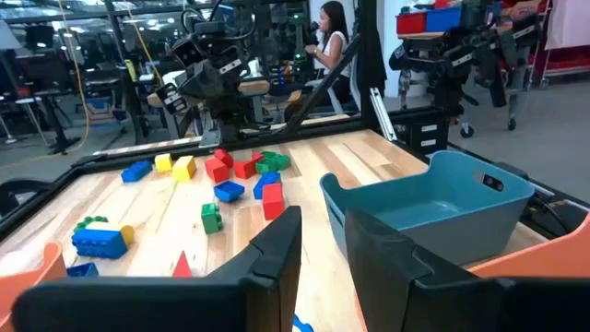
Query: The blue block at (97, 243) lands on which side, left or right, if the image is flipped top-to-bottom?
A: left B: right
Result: A
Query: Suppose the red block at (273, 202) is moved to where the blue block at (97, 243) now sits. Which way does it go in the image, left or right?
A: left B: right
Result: A
